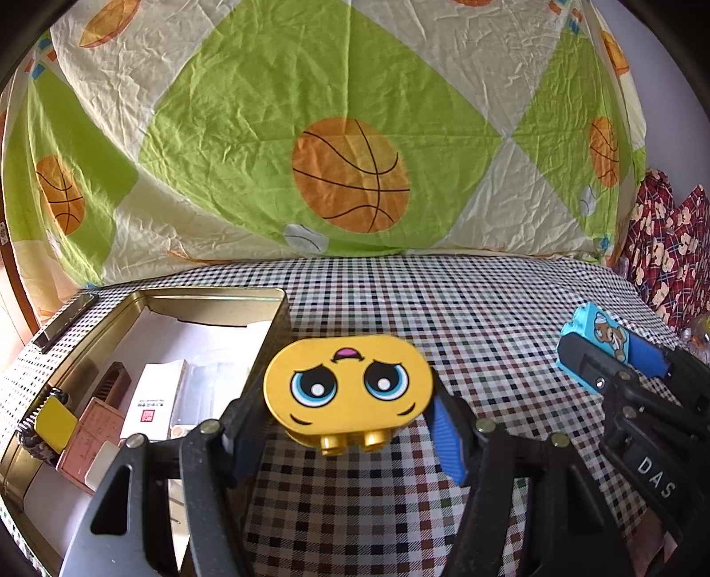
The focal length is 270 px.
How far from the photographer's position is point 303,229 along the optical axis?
0.363m

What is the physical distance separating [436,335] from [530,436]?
136 mm

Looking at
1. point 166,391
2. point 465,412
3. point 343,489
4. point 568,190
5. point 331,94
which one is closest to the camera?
point 465,412

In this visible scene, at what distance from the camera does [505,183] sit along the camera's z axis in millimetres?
339

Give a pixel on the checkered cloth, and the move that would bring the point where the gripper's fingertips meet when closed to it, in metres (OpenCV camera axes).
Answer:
(488, 320), offset (0.158, -0.016, 0.143)

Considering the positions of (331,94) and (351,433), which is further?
(331,94)

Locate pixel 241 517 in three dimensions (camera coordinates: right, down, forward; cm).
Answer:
(-5.9, 11.9, 10.7)

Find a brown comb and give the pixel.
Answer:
(113, 381)

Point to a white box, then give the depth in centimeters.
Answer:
[153,394], 14.9 centimeters

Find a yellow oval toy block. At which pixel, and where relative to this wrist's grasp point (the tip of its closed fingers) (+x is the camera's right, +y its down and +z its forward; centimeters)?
[349,384], offset (0.1, -0.6, -3.8)

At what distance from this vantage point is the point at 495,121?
28.7 centimetres

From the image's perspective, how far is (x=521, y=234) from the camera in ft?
1.269

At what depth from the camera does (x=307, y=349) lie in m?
0.100

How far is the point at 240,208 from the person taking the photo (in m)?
0.336

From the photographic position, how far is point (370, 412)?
87mm

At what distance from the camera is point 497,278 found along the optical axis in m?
0.356

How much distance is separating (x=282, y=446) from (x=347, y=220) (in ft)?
0.939

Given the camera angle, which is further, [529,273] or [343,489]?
[529,273]

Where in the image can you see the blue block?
(598, 339)

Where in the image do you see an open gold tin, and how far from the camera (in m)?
(213, 294), 0.246 m

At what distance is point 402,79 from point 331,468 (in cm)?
41.1

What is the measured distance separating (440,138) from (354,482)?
38.6 centimetres

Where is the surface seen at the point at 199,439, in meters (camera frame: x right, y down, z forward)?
(-0.044, 0.041, 0.065)
